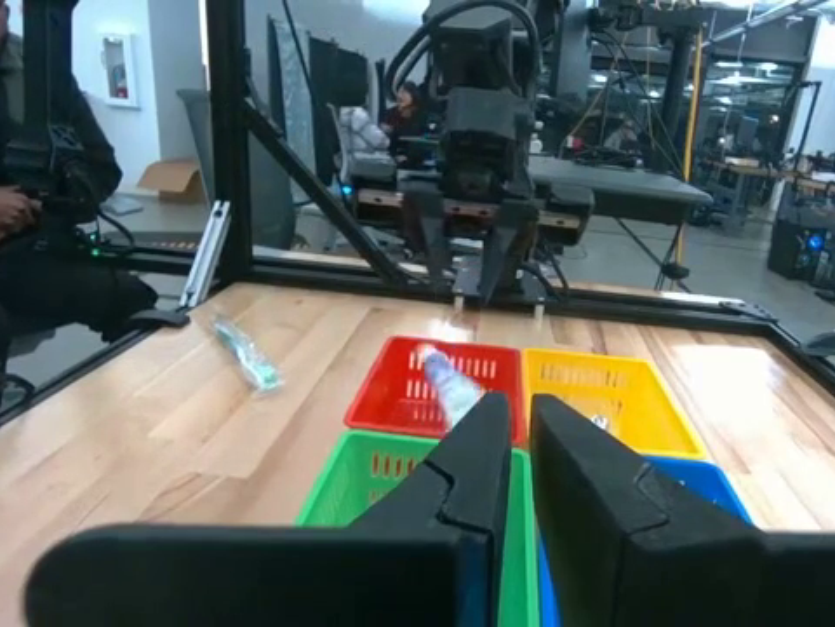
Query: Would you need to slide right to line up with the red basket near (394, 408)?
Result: no
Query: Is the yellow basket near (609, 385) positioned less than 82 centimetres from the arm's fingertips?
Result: yes
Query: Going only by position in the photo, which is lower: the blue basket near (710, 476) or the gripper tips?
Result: In the photo, the blue basket near (710, 476) appears lower than the gripper tips.
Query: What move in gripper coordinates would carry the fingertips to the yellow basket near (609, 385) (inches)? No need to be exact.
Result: Move the gripper 4 inches to the right, 7 inches down and 13 inches forward.
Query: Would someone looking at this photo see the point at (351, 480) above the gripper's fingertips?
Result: No.
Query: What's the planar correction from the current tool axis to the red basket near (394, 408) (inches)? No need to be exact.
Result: The sideways and vertical offset from the gripper's axis to the red basket near (394, 408) is 3 inches to the left and 7 inches down.
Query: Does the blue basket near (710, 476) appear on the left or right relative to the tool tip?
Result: Looks like right.
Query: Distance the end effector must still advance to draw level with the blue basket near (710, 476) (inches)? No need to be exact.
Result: About 7 inches along the axis.
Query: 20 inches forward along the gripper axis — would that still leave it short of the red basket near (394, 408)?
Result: no
